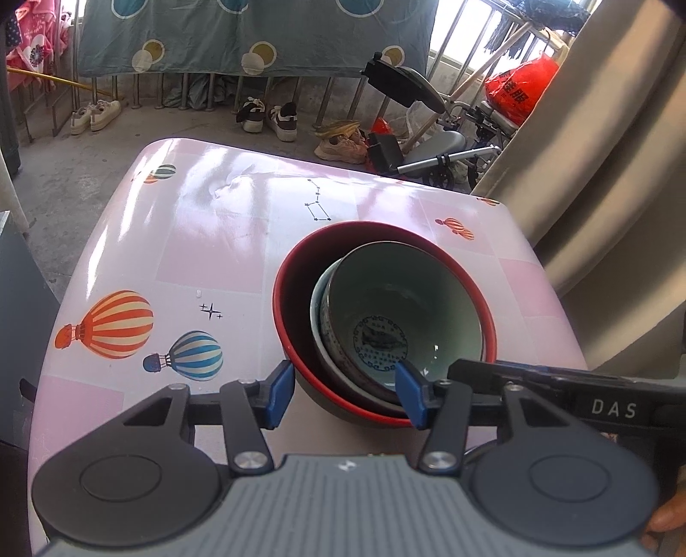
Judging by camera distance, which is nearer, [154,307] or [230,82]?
[154,307]

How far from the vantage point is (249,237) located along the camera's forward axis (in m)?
0.31

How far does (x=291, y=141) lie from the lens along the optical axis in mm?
1381

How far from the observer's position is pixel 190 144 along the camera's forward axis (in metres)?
0.38

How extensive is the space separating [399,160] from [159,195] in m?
0.82

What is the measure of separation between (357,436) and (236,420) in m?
0.17

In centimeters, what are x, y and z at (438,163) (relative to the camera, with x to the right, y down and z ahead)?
(27.9, -38.1, 86.3)

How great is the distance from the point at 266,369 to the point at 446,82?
5.627 ft

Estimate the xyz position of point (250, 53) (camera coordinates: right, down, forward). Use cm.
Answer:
(-44.0, -112.2, 114.6)

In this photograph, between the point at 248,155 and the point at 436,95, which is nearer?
the point at 248,155

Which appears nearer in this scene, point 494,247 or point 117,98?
point 494,247

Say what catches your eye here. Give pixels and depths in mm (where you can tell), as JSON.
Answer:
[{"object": "large red-rimmed dark bowl", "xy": [291, 300]}, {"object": "railing", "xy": [267, 89], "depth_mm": 1318}]

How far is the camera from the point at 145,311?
22.9 cm

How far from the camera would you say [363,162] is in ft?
4.58

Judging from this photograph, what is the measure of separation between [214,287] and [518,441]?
0.26 metres

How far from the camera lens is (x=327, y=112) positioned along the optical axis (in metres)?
1.50

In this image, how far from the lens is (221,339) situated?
0.24m

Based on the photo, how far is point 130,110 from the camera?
1237 mm
